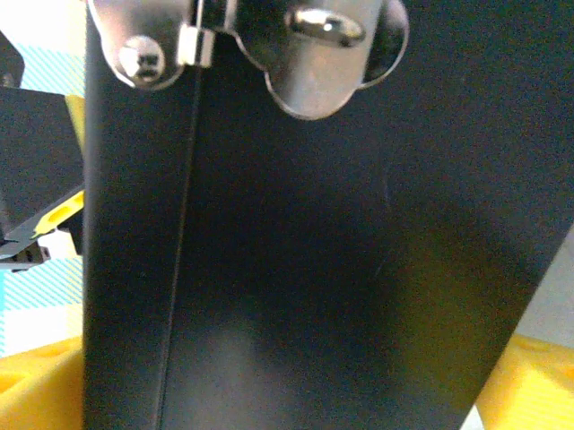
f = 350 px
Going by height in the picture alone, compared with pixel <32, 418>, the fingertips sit higher.
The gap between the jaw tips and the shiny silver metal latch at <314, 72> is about 7.0 cm.
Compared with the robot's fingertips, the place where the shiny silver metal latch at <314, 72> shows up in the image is higher.
